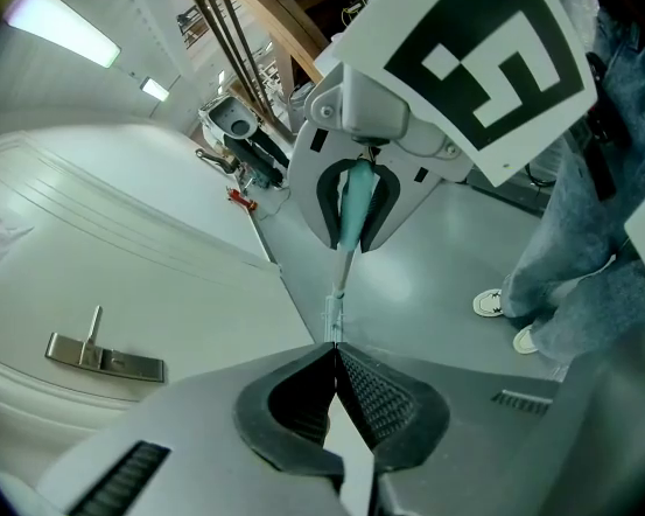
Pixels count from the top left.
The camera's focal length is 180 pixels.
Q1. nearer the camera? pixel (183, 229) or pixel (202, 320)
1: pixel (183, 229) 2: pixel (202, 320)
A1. 2

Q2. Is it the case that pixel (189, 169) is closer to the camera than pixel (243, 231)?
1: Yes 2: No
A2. 2

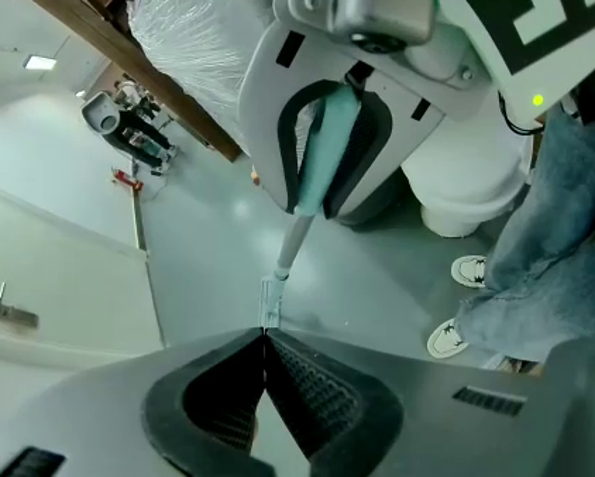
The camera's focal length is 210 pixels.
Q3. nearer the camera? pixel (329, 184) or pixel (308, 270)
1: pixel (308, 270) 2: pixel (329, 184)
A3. 2

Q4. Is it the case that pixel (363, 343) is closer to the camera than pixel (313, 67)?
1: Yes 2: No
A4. 2

